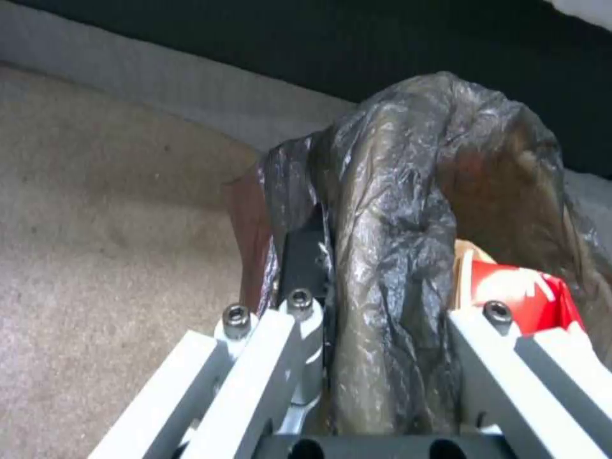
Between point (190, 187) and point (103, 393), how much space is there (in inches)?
9.21

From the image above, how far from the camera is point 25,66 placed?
0.47 metres

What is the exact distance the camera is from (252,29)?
0.30 metres

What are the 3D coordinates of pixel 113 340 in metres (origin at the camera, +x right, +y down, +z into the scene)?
(-0.233, 0.100, 0.377)

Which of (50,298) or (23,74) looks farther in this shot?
(23,74)

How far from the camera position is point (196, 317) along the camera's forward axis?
0.41 metres

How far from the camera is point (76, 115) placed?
474 millimetres

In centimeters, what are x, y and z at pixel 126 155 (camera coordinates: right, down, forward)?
(-27.1, -8.6, 47.0)

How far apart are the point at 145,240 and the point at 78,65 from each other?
9.89 inches

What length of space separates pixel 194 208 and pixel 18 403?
0.843 ft

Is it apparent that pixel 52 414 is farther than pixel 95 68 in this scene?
No

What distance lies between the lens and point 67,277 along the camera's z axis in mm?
388

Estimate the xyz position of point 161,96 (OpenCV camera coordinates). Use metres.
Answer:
(-0.232, -0.163, 0.501)

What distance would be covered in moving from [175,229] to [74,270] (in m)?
0.13

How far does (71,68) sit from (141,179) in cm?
18.1

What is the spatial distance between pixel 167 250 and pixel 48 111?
251mm

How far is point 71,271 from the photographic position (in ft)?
1.29

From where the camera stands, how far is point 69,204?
42.2 cm

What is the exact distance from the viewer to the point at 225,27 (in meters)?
0.29

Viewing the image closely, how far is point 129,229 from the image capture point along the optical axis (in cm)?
43.1

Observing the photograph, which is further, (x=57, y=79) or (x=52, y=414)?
(x=57, y=79)
